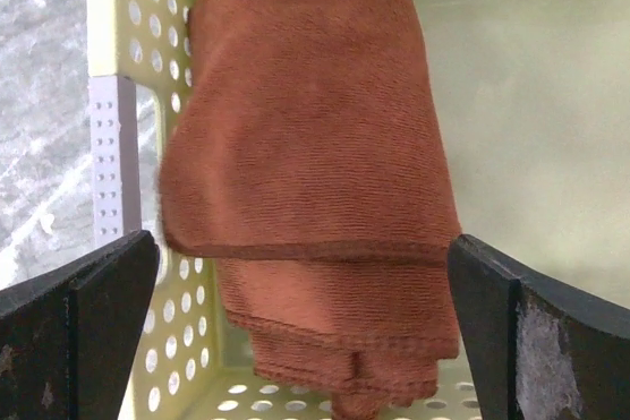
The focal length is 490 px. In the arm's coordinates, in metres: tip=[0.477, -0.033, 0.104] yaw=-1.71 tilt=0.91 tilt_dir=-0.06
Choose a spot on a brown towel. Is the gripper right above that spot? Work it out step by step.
Brown towel: at (306, 186)
Spot straight below the gripper: (314, 239)
Error right in the image: about -0.003 m
Error up in the image: about 0.019 m
Image right, in the arm's axes = (cos(yaw), sin(yaw)) = (cos(-1.71), sin(-1.71)) = (-0.139, -0.990)
Image up, in the arm's axes = (-sin(yaw), cos(yaw)) = (0.990, -0.139)
Move = error right * image right + error up * image up = -0.003 * (-0.139, -0.990) + 0.019 * (0.990, -0.139) = (0.019, 0.000) m
New position = tip + move = (0.477, -0.033) + (0.019, 0.000) = (0.496, -0.033) m
Length of the move = sqrt(0.019^2 + 0.000^2) = 0.019 m
Lined up (within 0.02 m)? 0.019 < 0.02, so yes
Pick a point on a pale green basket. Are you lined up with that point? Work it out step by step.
Pale green basket: at (606, 19)
Spot straight below the gripper: (314, 239)
Error right in the image: about 0.131 m
Error up in the image: about 0.098 m
Image right, in the arm's axes = (cos(yaw), sin(yaw)) = (cos(-1.71), sin(-1.71)) = (-0.139, -0.990)
Image up, in the arm's axes = (-sin(yaw), cos(yaw)) = (0.990, -0.139)
Move = error right * image right + error up * image up = 0.131 * (-0.139, -0.990) + 0.098 * (0.990, -0.139) = (0.079, -0.143) m
New position = tip + move = (0.477, -0.033) + (0.079, -0.143) = (0.556, -0.176) m
Length of the move = sqrt(0.079^2 + (-0.143)^2) = 0.163 m
Lined up (within 0.02 m)? 0.163 >= 0.02, so no
